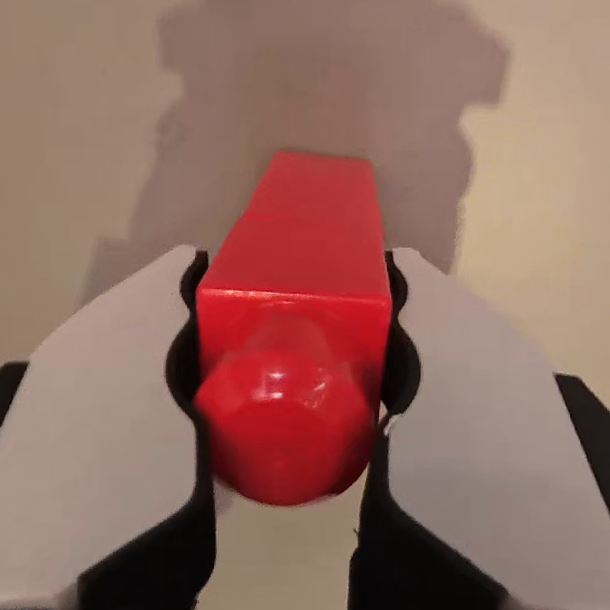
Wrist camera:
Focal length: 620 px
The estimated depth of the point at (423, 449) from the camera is 0.080 metres.
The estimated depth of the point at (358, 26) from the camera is 0.182 metres.
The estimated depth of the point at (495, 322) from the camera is 0.104 metres.
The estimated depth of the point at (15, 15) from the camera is 0.198 metres.
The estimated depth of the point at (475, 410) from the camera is 0.087 metres.
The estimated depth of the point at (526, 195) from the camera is 0.195 metres.
